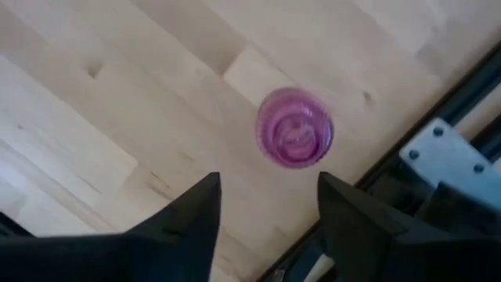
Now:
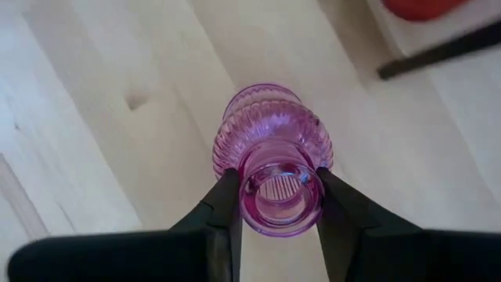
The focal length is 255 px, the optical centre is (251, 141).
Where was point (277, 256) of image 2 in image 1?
[247, 143]
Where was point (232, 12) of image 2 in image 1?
out of view
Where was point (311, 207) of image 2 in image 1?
on the gripper
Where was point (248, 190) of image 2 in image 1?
moved
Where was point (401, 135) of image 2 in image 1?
[298, 10]
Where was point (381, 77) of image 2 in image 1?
out of view
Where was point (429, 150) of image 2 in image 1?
[324, 11]
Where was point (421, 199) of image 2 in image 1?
[334, 53]
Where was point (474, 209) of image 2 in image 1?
[376, 43]
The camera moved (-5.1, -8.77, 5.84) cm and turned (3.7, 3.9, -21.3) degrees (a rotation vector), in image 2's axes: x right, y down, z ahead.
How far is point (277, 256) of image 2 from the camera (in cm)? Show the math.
Same point in image 1: (247, 143)
Lens distortion: small
Without the rotation = (247, 143) rotated by (-3.7, -3.9, 21.3) degrees = (226, 154)
Shift in y = 154 − 256 = -102 px
Pixels from centre = 154 − 141 = 13 px
Depth = (focal length × move down − pixels from centre × move ahead) / shift = (255 × (-8.77) − 13 × 5.84) / (-102) = (-2236.35 − 75.92) / (-102) = -2312.27 / (-102) = 22.7 cm
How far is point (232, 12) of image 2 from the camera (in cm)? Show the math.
Same point in image 1: out of view, so can't triangulate
Depth by eye ≈ 21.4 cm
